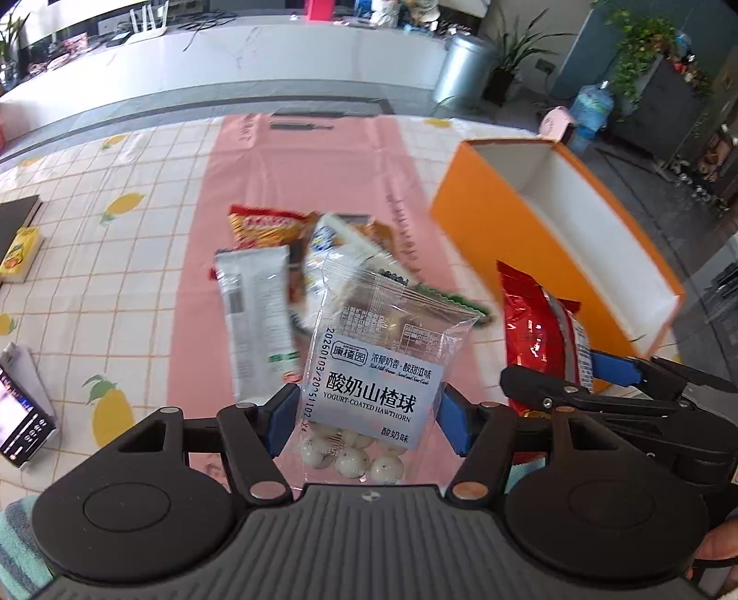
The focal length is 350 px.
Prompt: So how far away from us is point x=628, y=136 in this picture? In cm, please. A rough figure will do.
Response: 192 cm, roughly.

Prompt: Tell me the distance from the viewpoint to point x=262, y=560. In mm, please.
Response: About 41 mm from the camera.

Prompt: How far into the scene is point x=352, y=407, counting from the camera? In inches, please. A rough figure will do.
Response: Roughly 5 in.

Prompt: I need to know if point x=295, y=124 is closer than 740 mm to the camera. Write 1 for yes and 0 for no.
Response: 1

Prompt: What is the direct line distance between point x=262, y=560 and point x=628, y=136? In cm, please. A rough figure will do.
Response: They're about 314 cm apart.

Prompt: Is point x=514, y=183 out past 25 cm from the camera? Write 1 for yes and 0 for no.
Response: 1

